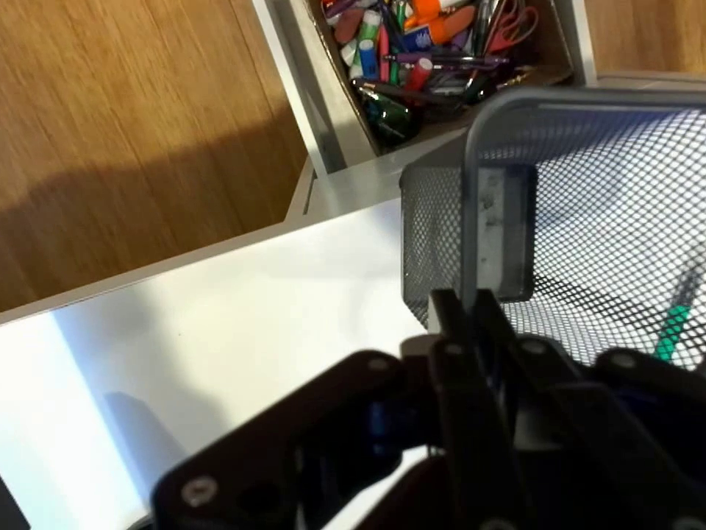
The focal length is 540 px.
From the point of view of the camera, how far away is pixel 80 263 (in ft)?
3.708

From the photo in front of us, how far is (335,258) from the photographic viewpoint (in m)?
0.349

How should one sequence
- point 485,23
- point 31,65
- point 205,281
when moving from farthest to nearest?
point 31,65 > point 485,23 > point 205,281

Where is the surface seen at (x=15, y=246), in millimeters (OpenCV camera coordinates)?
(-686, -38, 1113)

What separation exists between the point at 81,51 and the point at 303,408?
1.072 meters

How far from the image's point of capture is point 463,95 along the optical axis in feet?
2.029

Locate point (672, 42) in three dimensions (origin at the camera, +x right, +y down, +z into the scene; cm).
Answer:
(58.9, -41.0, 98.5)

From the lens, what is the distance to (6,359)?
14.87 inches

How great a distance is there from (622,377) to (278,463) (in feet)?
0.243

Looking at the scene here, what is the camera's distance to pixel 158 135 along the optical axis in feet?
3.393

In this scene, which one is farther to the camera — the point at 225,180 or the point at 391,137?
the point at 225,180

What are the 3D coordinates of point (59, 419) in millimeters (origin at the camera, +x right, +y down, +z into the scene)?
(-212, 112, 394)

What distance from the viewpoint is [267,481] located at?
0.289 feet

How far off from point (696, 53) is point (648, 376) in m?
1.131

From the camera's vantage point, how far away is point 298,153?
3.448 feet

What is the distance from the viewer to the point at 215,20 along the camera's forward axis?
96.2cm

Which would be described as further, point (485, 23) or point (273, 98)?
point (273, 98)

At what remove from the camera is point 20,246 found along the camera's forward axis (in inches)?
43.82

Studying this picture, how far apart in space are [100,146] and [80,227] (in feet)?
0.576

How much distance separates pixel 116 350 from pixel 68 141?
2.673 feet

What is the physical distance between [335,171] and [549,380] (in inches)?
20.53

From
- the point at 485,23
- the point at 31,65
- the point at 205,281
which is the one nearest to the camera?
the point at 205,281

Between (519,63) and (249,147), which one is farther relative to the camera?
(249,147)
